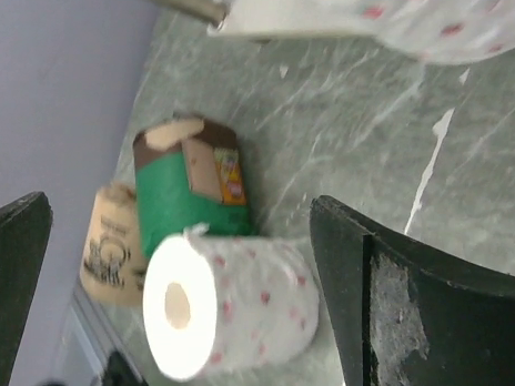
When a scanner sweeps this picture from top to bottom, does it reach the green roll at 187,168 later than the tan-wrapped roll at 113,268?
No.
Rejecting the object shown higher in the frame, which of the green roll at 187,168 or the white roll at 231,304 would be chosen?
The white roll.
Tap the tan-wrapped roll at 113,268 on its side nearest the white roll at 231,304. Does it scoot right or left as the camera sees it?
Left.
To switch this shot from landscape to portrait, suppose you rotate it a quarter turn to the left, counterclockwise. Would the tan-wrapped roll at 113,268 then sit above or below the white roll at 231,304?
Below.
Comparing closeness to the camera, which of these claims is a mistake: the tan-wrapped roll at 113,268 is nearer or the white roll at 231,304 is nearer?
The tan-wrapped roll is nearer.
